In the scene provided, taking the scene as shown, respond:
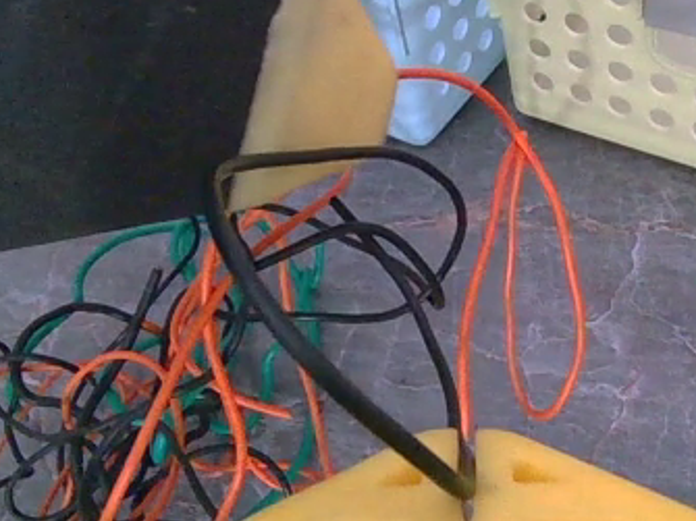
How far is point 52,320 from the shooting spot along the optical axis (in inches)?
10.90

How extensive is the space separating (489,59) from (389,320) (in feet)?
0.38

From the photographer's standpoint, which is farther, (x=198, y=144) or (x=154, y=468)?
(x=154, y=468)

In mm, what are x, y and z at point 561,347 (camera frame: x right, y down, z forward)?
(64, 26, 239)

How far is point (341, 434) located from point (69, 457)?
73mm

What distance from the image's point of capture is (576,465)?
0.08 m

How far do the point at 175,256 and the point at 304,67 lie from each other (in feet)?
0.66

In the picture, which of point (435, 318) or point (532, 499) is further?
point (435, 318)

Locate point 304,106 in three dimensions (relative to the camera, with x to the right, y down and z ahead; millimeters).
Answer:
(-5, -20, 105)

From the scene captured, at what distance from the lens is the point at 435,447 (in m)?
0.09

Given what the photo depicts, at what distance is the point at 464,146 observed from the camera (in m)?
0.30

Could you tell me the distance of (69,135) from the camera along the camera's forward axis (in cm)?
9.0

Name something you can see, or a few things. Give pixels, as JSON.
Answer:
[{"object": "black cable", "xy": [341, 382]}]

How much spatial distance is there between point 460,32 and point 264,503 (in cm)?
16.5

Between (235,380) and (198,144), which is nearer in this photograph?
(198,144)

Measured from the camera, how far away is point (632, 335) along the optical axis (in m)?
0.24

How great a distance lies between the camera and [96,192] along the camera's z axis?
9.3 cm

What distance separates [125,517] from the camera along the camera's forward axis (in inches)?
9.46
